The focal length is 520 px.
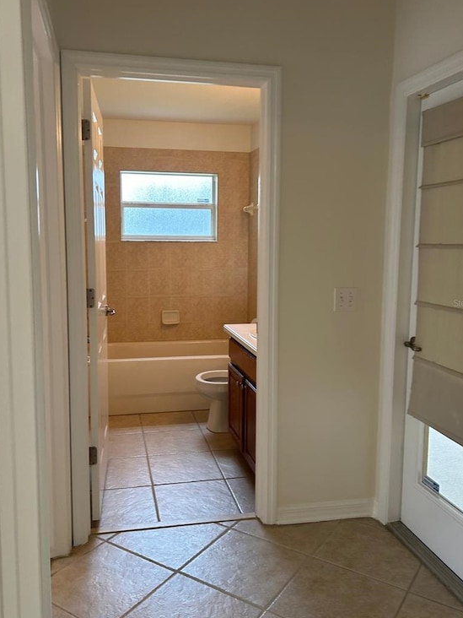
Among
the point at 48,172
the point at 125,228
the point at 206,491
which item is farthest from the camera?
the point at 125,228

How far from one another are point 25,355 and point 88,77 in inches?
64.0

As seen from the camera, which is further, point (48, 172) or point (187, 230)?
point (187, 230)

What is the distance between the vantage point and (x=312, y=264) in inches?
97.8

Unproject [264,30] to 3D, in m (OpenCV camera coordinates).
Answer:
(0.15, -1.24, 2.31)

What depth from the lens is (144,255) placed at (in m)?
4.86

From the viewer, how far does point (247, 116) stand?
181 inches

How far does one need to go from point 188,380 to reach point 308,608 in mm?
2482

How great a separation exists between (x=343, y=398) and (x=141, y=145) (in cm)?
322

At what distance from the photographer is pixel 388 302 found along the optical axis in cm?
251

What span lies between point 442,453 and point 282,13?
6.79 feet

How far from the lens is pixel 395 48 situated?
2.41 metres

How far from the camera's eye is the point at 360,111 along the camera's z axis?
2.44 metres

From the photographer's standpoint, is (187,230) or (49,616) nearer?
(49,616)

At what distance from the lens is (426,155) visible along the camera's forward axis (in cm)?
232

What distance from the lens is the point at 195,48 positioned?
226 cm

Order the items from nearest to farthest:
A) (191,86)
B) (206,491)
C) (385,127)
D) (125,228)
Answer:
(385,127) < (206,491) < (191,86) < (125,228)

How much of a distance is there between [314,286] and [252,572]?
129cm

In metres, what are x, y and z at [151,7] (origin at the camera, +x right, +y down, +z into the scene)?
(-0.34, -1.28, 2.19)

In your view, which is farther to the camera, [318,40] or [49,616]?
[318,40]

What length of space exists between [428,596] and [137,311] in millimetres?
3446

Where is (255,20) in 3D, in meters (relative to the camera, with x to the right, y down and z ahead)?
(0.10, -1.28, 2.30)

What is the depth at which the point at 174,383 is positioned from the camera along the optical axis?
4312 millimetres
